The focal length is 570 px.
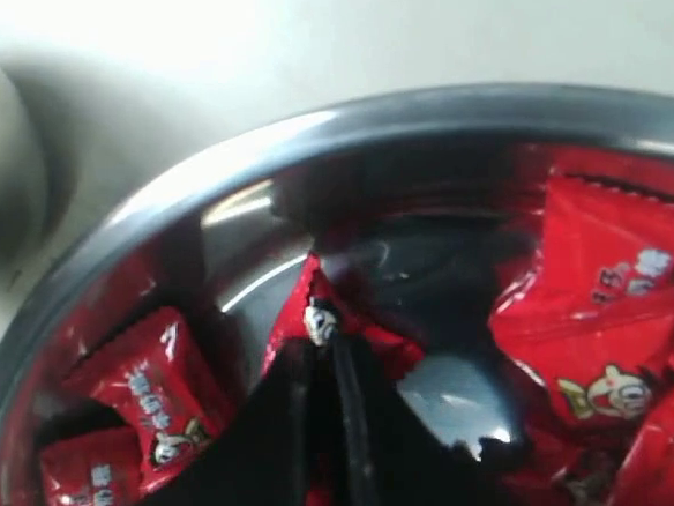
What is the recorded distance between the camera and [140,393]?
0.129 metres

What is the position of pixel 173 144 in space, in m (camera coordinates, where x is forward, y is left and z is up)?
(0.138, 0.040, 0.027)

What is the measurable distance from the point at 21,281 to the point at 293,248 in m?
0.087

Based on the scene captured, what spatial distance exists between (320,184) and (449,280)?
0.126 ft

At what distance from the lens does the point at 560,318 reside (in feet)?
0.323

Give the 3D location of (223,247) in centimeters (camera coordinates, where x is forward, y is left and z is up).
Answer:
(11.6, 2.3, 0.1)

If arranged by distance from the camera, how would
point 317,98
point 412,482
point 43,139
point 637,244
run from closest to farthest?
point 412,482 < point 637,244 < point 317,98 < point 43,139

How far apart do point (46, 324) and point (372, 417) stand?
6.8 centimetres

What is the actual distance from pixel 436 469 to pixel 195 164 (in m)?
0.060

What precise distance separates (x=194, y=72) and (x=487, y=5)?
0.220 feet

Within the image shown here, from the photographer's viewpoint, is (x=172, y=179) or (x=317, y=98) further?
(x=317, y=98)

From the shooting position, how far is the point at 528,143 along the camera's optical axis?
0.082m

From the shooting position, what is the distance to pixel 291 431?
0.083 m

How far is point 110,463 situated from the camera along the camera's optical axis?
13.6 cm

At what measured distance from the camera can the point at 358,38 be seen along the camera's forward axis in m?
0.120

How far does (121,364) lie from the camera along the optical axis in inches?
5.02

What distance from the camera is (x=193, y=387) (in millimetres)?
130

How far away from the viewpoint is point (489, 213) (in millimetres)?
111

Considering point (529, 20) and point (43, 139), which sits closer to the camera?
point (529, 20)

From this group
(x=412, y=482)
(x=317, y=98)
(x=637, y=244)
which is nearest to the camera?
(x=412, y=482)

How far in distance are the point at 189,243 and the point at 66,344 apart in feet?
0.116

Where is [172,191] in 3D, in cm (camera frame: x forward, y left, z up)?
(9.8, 2.9, 1.1)
